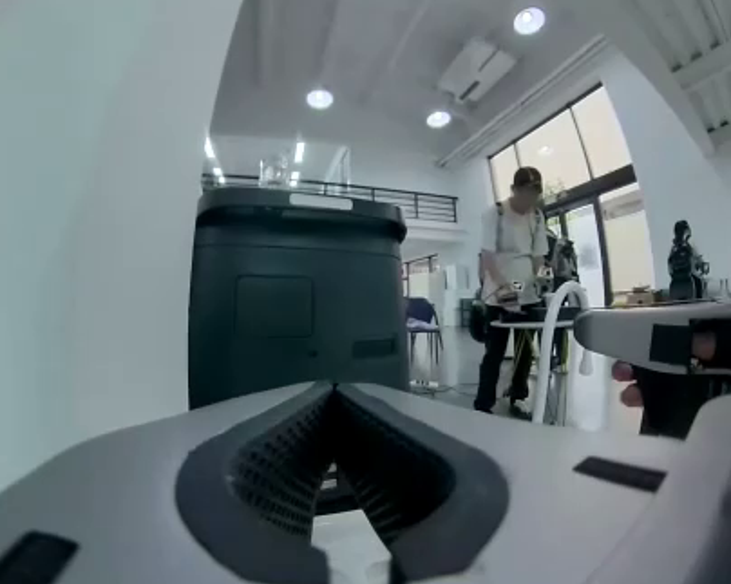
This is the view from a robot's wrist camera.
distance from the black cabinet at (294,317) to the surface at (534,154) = 6.81 meters.
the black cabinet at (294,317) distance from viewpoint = 0.53 meters.
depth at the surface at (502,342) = 1.57 meters.
